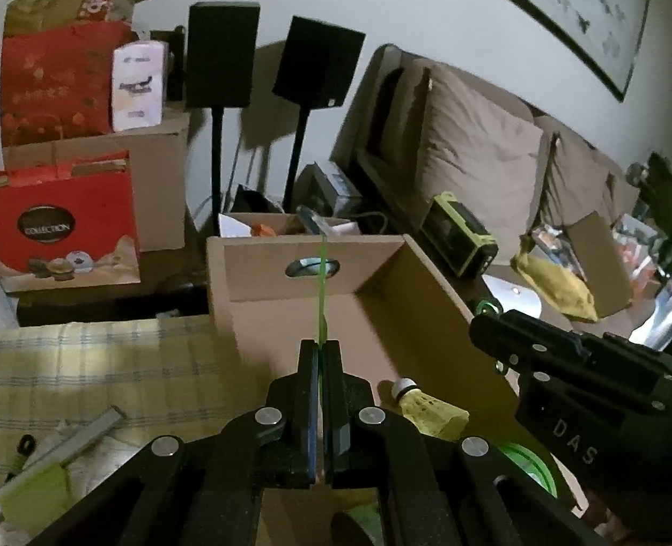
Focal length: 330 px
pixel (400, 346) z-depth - 373 mm
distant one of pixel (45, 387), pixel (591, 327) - pixel (591, 327)
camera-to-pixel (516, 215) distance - 949 mm
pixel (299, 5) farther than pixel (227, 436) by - 610 mm
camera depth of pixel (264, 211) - 891 mm
